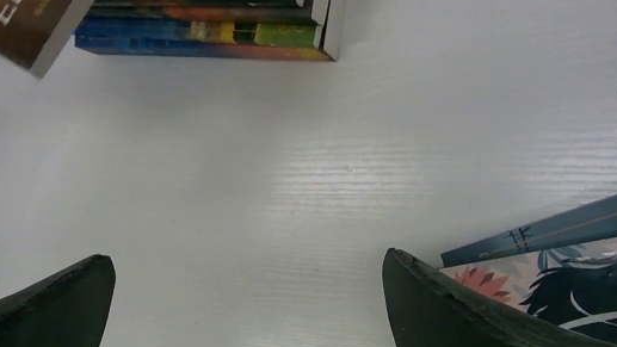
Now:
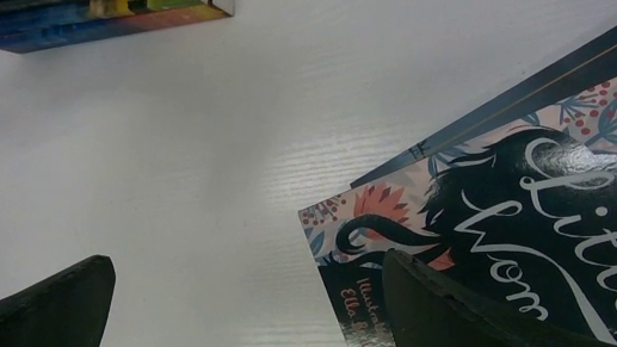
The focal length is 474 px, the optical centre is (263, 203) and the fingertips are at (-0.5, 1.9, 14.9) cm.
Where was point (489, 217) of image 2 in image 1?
[597, 323]
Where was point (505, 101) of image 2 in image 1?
out of view
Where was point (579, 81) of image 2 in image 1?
out of view
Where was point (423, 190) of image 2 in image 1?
[528, 282]
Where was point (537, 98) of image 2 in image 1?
out of view
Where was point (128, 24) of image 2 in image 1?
[224, 50]
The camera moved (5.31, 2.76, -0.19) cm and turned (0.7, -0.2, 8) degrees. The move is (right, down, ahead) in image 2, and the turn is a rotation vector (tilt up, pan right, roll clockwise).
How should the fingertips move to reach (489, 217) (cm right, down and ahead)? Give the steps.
Match in image 1: (597, 323)
Lens distortion: small
Corrected for the turn = (597, 323) rotated by (-0.7, 0.2, -8) degrees = (614, 281)
Shift in x = 614 − 489 = 125 px
Pixels from centre = 614 − 263 = 351 px
Depth = (focal length × move right − pixels from centre × move ahead) ÷ shift = (474 × 5.31 − 351 × (-0.19)) ÷ 125 = (2516.94 − (-66.69)) ÷ 125 = 2583.63 ÷ 125 = 20.7 cm
Right of the camera = (x − centre x) × depth ÷ focal length = (489 − 263) × 20.7 ÷ 474 = 9.9 cm
Down from the camera = (y − centre y) × depth ÷ focal length = (217 − 203) × 20.7 ÷ 474 = 0.6 cm
Offset = (right, down, depth) − fingertips = (9.9, 0.6, 20.7) − (-0.5, 1.9, 14.9) = (10.4, -1.3, 5.8) cm
Between the fingers? no
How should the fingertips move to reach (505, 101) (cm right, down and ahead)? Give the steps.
Match in image 1: out of view, so can't triangulate
Estimated depth ≈ 21.8 cm
Right of the camera = (x − centre x) × depth ÷ focal length = (505 − 263) × 21.8 ÷ 474 = 11.1 cm
Down from the camera = (y − centre y) × depth ÷ focal length = (101 − 203) × 21.8 ÷ 474 = -4.7 cm
Offset = (right, down, depth) − fingertips = (11.1, -4.7, 21.8) − (-0.5, 1.9, 14.9) = (11.6, -6.6, 6.9) cm
Between the fingers? no
